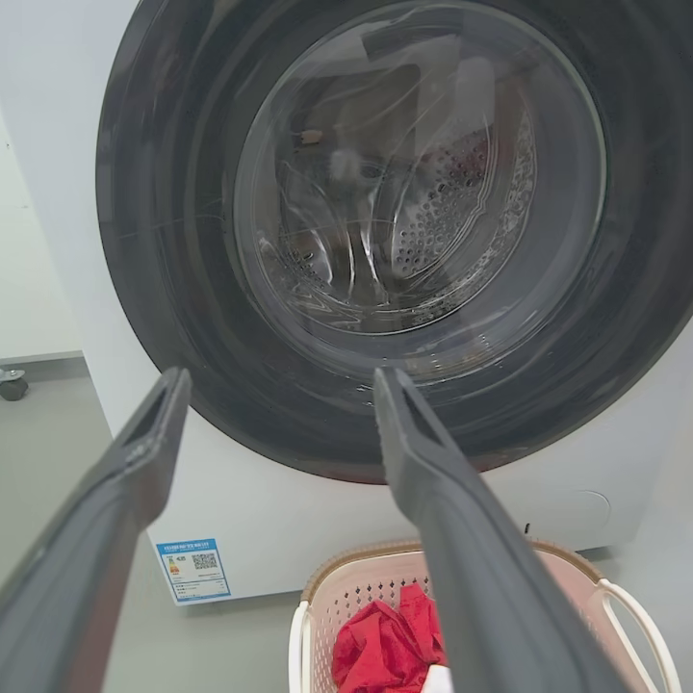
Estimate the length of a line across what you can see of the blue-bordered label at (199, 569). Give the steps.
Real size ~ 7.2 cm
Endpoints: (166, 574), (222, 566)
Apparent size = sqrt((222 - 166)**2 + (574 - 566)**2) = 57 px
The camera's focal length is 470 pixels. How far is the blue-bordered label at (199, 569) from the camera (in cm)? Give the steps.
Distance = focal length * real size / apparent size = 470 * 7.2 / 57 = 59.4 cm
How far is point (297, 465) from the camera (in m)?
0.448
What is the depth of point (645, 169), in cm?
34.8
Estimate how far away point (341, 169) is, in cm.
38.1
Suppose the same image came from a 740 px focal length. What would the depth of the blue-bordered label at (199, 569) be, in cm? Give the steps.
Distance = focal length * real size / apparent size = 740 * 7.2 / 57 = 93.5 cm
